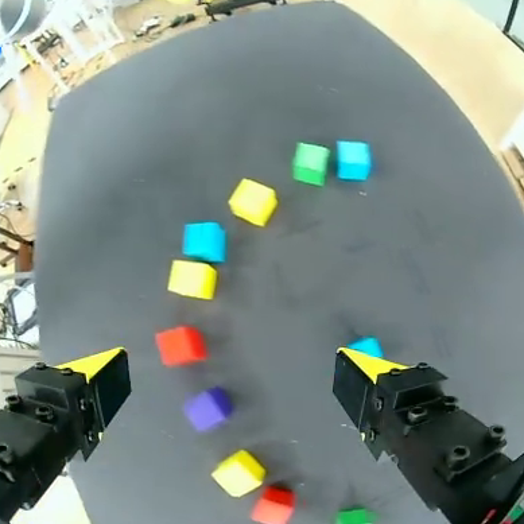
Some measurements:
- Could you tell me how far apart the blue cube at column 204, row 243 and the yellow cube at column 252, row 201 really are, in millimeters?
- 61 millimeters
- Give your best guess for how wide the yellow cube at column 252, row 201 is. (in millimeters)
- Around 41 millimeters across.
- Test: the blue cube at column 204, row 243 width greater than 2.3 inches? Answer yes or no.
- No
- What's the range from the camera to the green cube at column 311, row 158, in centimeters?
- 27 centimeters.
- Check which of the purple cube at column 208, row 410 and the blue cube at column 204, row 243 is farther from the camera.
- The blue cube, by depth.
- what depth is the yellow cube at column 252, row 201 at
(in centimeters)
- Depth: 27 centimeters.
